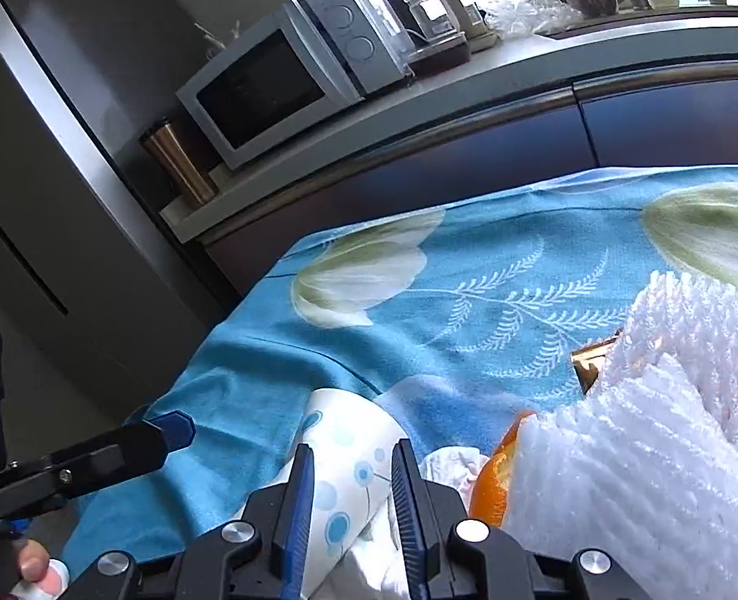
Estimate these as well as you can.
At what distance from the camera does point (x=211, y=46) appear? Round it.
86 cm
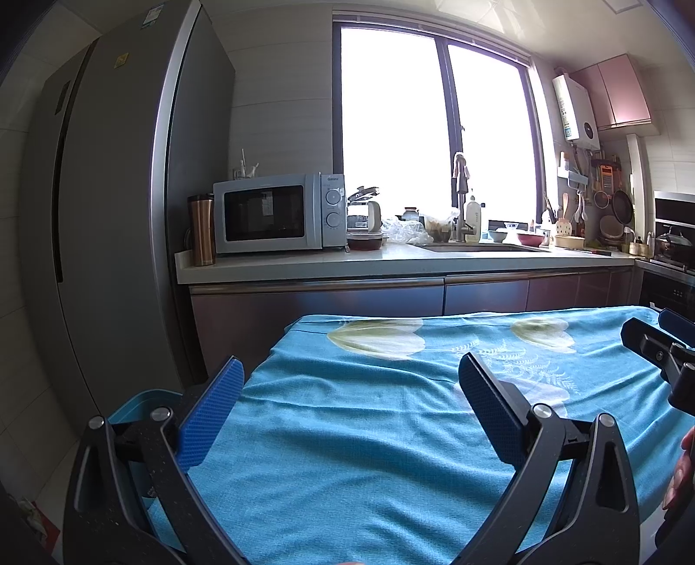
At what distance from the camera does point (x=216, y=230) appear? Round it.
82 cm
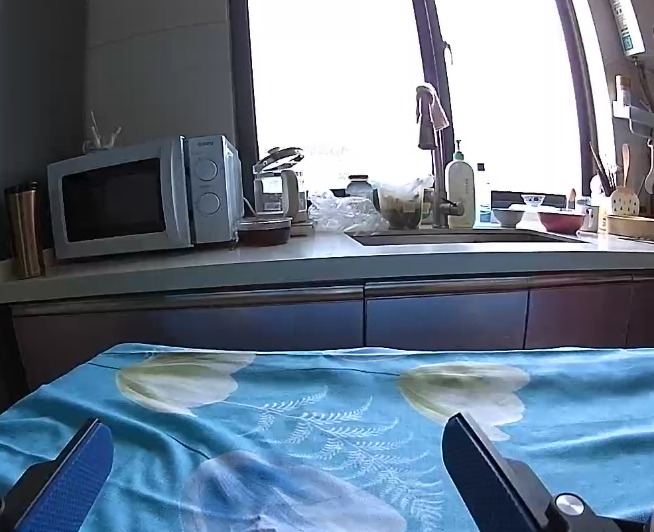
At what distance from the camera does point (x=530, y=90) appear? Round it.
140 cm
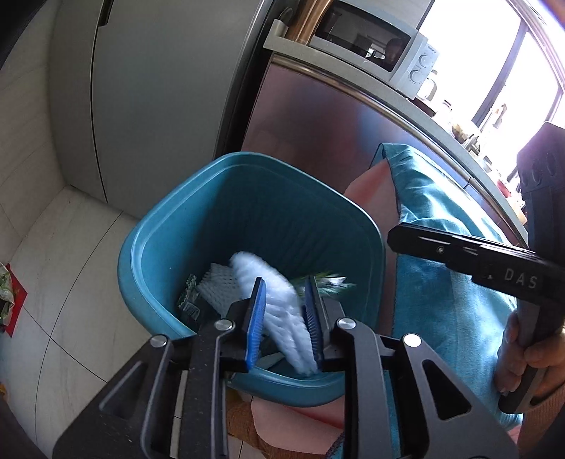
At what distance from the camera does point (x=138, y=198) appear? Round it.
71 cm
